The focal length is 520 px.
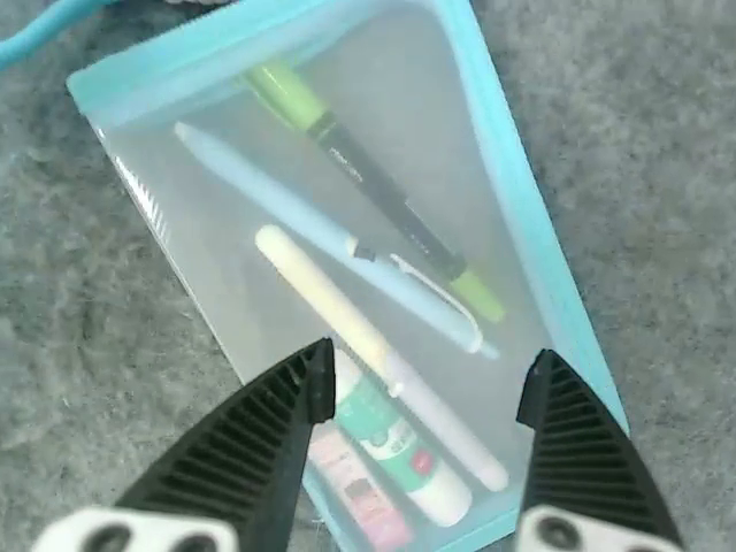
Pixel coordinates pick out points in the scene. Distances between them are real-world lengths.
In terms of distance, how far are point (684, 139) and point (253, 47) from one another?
0.166m

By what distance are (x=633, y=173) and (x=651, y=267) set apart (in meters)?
0.039

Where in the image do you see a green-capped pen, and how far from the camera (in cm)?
[368, 185], 19.3 cm

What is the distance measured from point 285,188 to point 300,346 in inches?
2.39

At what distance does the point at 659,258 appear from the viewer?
209 millimetres

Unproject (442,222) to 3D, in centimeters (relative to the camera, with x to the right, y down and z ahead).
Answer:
(2.4, -2.1, 19.8)

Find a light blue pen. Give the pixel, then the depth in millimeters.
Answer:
[335, 236], 195 millimeters

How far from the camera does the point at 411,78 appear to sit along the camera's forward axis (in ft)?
0.618

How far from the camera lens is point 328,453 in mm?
207

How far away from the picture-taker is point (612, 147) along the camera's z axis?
0.655 feet

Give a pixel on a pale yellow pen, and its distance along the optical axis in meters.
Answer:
(368, 346), 0.203 meters

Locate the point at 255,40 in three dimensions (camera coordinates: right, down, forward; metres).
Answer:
(-0.043, -0.082, 0.181)

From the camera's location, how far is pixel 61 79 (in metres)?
0.178

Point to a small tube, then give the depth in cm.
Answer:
[397, 442], 20.9 cm

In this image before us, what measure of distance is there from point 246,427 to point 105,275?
0.120 meters

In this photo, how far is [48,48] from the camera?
0.176 meters

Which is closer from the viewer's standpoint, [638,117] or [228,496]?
[228,496]

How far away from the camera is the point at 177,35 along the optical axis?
179 mm

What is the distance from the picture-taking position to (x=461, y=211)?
19.8 centimetres
